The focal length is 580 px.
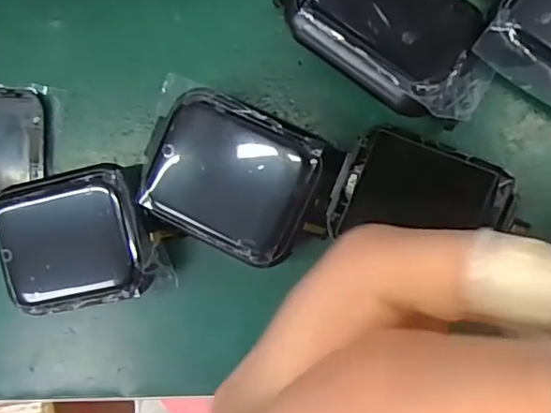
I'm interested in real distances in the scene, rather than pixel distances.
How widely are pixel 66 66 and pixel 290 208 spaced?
0.264ft

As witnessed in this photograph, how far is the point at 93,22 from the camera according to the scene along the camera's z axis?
0.543ft

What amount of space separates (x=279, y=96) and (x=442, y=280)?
81 millimetres

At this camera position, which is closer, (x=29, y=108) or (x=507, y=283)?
(x=507, y=283)

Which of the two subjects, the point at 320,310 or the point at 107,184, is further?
the point at 107,184

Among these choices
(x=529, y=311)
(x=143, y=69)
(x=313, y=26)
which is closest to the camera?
(x=529, y=311)

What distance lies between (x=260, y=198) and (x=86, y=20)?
7.5 cm

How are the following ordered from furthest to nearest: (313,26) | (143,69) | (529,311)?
(143,69) → (313,26) → (529,311)

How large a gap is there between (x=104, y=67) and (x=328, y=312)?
0.104 meters

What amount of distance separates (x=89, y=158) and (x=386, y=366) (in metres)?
0.118

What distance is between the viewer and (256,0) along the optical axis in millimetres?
162

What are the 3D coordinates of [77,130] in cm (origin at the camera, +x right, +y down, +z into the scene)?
(-5.8, -2.2, 16.9)

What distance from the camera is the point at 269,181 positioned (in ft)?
0.468

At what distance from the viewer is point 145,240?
15.5 cm

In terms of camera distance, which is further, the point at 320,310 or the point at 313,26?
the point at 313,26

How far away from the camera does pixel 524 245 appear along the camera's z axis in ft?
0.306

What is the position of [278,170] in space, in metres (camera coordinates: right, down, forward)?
(0.001, -0.009, 0.143)

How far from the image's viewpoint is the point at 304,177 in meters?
0.143

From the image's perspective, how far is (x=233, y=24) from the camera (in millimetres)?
161

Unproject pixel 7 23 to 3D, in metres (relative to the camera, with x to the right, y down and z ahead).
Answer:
(-0.079, -0.054, 0.171)

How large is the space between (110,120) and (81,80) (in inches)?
0.57

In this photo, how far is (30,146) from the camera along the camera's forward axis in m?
0.170

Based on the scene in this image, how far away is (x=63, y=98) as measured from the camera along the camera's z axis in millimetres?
169
